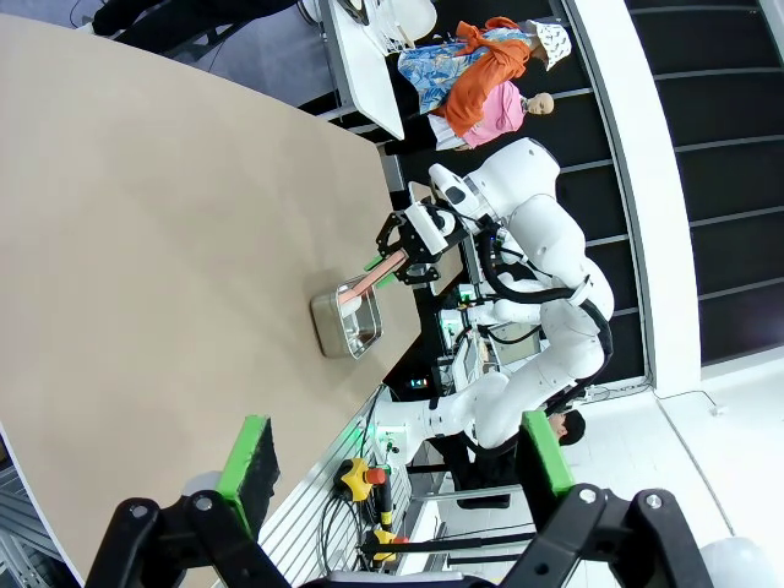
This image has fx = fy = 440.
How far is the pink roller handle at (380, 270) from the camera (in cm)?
71.8
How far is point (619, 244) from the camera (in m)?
4.376
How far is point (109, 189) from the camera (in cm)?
36.7
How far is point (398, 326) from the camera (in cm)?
114.9
